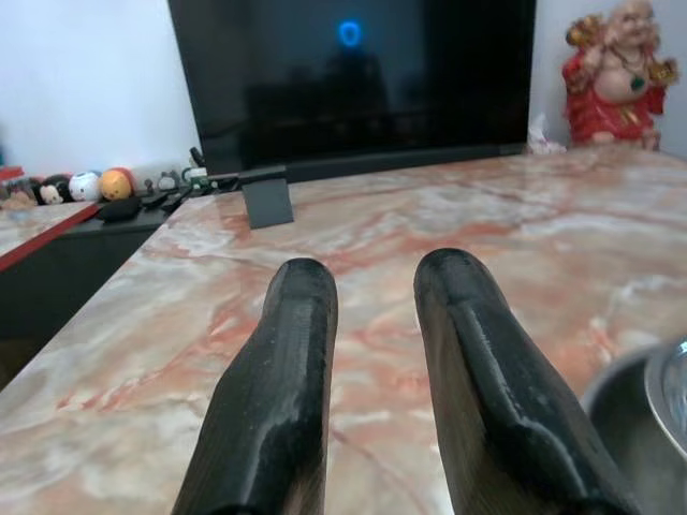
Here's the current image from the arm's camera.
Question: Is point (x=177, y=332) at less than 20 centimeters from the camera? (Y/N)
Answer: N.

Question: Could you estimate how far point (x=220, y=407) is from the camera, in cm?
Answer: 6.3 centimeters.

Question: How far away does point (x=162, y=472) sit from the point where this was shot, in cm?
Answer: 25.3 centimeters.

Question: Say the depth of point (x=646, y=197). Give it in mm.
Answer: 574 millimeters.

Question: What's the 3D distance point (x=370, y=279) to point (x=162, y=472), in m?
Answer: 0.254 meters.

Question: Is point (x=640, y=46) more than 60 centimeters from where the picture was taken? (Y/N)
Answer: Y.

